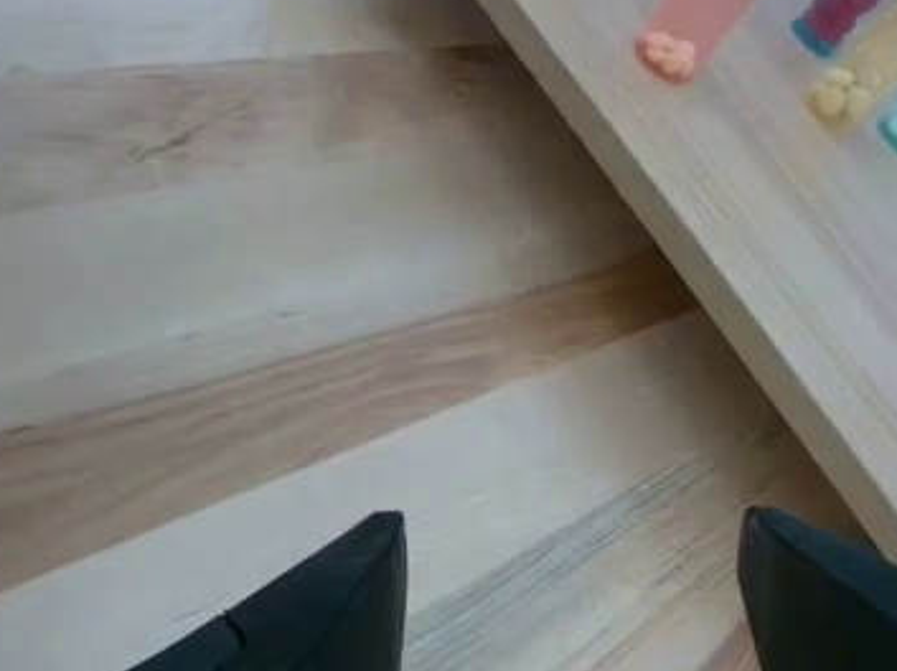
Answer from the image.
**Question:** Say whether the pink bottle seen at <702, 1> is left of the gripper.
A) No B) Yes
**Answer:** A)

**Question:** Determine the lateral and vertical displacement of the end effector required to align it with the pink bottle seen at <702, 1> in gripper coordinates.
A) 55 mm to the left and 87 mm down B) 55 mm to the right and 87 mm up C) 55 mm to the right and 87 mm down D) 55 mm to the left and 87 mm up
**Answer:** B)

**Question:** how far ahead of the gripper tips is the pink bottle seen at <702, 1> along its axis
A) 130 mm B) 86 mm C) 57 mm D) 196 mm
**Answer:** D)

